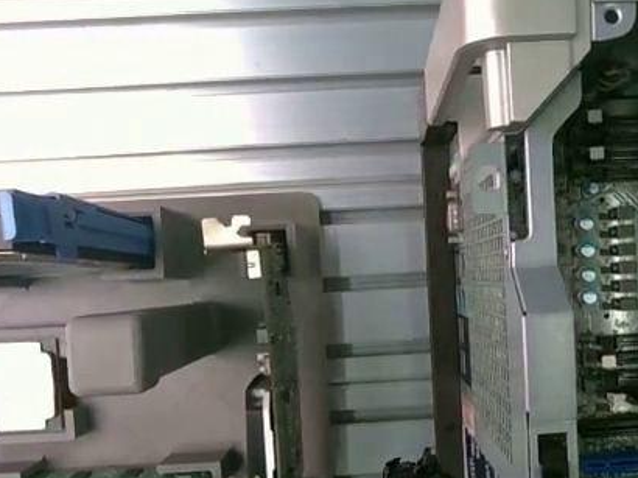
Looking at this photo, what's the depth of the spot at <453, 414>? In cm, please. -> 33.7
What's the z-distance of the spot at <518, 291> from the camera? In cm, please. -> 19.8
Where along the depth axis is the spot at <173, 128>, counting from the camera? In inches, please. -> 15.0
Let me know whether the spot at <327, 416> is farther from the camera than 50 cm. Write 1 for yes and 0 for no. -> 0
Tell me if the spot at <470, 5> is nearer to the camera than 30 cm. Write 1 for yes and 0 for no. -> 1
